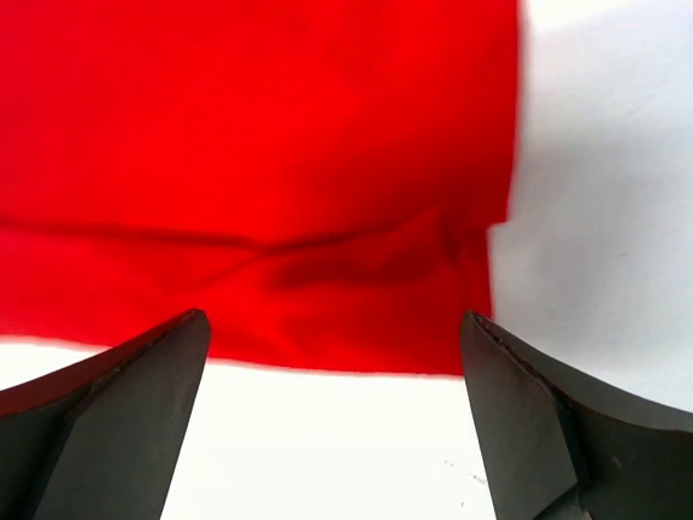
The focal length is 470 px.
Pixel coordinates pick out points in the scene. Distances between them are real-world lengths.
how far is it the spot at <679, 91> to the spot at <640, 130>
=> 0.6 in
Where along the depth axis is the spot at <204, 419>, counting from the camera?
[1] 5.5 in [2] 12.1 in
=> 2
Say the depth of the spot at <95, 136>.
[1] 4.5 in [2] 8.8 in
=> 2
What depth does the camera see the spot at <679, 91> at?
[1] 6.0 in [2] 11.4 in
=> 1
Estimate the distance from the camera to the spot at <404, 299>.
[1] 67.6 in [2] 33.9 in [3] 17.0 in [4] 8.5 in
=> 4
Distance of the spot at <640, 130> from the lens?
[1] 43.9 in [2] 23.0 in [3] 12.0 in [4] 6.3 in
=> 4
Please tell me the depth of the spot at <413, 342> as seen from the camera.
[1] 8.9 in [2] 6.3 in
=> 1
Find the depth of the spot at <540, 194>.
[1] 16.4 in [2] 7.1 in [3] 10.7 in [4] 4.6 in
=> 2
